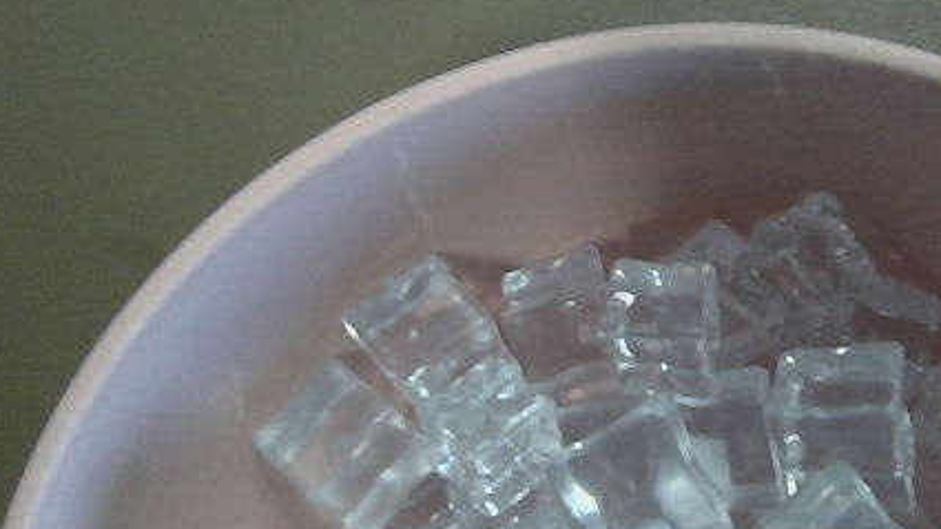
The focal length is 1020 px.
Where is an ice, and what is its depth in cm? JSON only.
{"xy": [344, 443], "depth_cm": 18.8}
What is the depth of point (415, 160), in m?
0.150
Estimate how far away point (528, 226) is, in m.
0.185
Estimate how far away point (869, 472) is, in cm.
17.8
